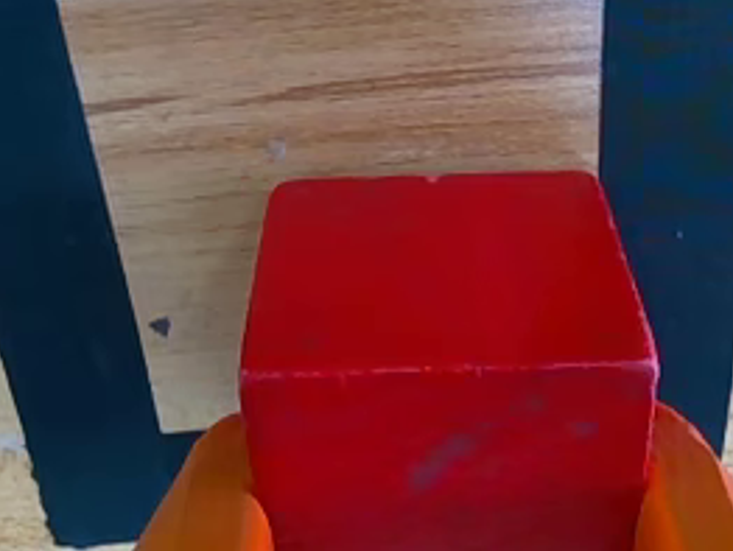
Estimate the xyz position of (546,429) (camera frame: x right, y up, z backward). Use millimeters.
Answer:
(17, -15, -105)

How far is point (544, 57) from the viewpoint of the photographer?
0.132 metres

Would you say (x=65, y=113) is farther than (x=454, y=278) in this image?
Yes

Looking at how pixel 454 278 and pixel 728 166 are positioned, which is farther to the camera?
pixel 728 166

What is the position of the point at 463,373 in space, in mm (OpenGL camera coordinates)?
(9, -9, -102)

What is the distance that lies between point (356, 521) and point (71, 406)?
61 millimetres

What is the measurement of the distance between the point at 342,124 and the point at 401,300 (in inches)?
1.27

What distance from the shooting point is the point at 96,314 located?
0.148 m

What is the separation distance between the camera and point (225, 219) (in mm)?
142

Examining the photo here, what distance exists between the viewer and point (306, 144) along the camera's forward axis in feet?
0.449

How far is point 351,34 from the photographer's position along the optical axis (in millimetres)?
131

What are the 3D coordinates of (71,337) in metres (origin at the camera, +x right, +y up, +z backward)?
(-0.040, -0.009, -0.150)

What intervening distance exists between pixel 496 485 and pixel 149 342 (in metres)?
0.061

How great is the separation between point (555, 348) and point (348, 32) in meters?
0.048

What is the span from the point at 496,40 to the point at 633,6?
1.6 centimetres

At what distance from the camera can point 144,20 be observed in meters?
0.130

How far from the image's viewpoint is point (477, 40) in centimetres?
13.1

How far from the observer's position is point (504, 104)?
135 mm

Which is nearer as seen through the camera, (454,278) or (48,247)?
(454,278)

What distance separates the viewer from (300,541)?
112 mm
